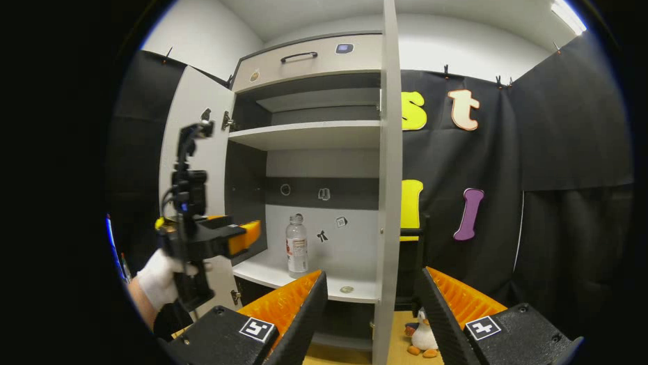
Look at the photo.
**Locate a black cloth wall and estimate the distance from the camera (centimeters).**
column 548, row 164, 65.9 cm

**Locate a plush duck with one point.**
column 421, row 339

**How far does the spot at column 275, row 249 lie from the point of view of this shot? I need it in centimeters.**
About 84.9 cm

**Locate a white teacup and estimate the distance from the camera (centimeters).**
Not in the image

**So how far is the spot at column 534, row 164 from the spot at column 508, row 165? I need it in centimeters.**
About 16.0 cm

